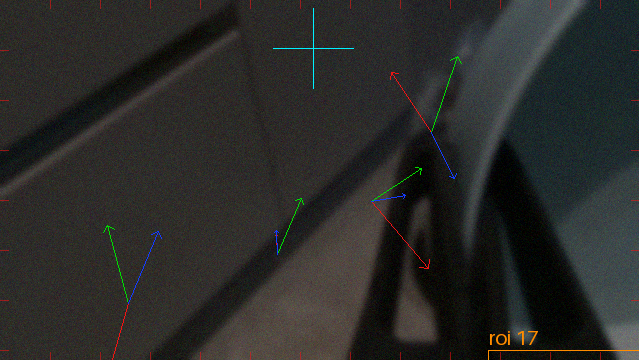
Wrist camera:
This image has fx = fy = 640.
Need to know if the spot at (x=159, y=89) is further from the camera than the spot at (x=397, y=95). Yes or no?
no

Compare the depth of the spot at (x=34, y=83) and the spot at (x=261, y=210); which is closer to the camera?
spot at (x=34, y=83)

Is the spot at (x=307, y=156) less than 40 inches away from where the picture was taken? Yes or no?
yes

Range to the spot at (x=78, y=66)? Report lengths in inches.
20.6

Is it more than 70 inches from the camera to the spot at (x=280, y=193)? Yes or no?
no

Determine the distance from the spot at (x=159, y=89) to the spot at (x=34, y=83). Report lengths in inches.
4.6

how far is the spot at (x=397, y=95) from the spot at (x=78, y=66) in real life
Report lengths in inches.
21.2

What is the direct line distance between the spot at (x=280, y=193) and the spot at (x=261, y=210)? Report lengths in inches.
1.4

